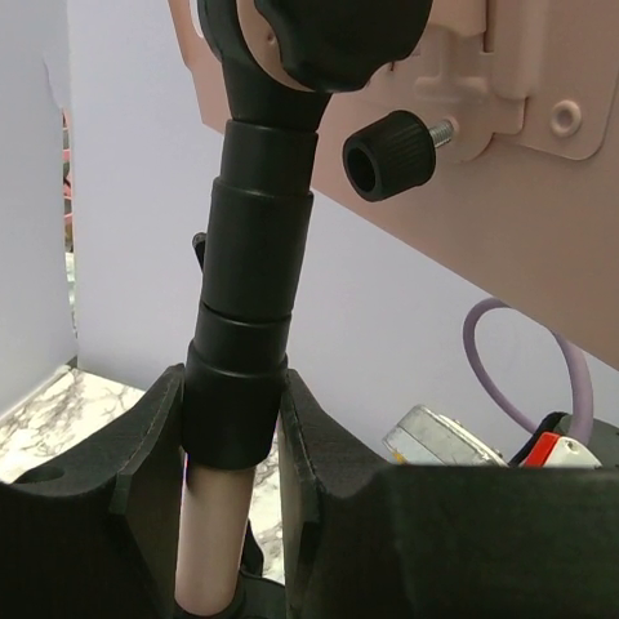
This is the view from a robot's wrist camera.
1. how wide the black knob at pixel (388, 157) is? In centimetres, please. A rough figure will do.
2cm
